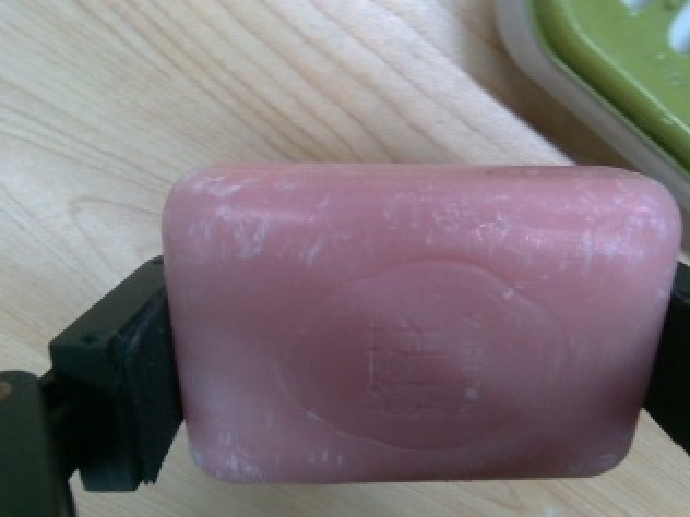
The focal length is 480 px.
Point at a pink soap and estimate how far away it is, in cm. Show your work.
Position in the image: (420, 304)
Edges: (173, 323), (660, 323)
Apparent span = 660 - 173 = 487 px
Real span ≈ 6.9 cm
Depth = focal length * real span / apparent span = 480 * 6.9 / 487 = 6.8 cm
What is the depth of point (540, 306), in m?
0.064
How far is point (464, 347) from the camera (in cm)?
6.6
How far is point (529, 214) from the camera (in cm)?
6.0
